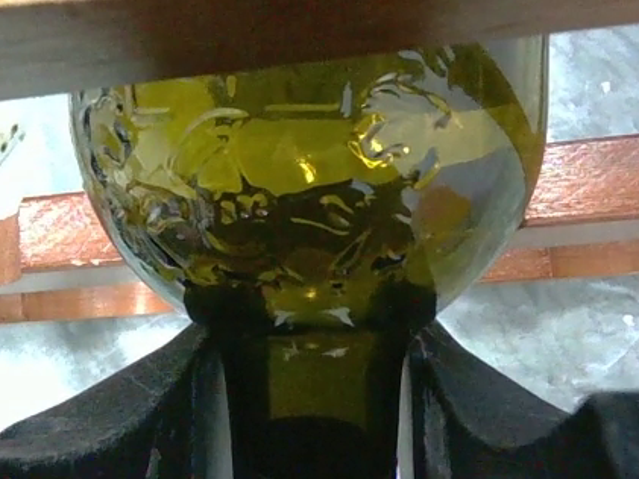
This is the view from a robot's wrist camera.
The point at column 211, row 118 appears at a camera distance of 85 mm.
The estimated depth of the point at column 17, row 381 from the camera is 288 mm.
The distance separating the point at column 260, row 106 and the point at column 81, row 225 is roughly 63 mm.
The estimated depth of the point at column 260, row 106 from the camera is 82 mm.
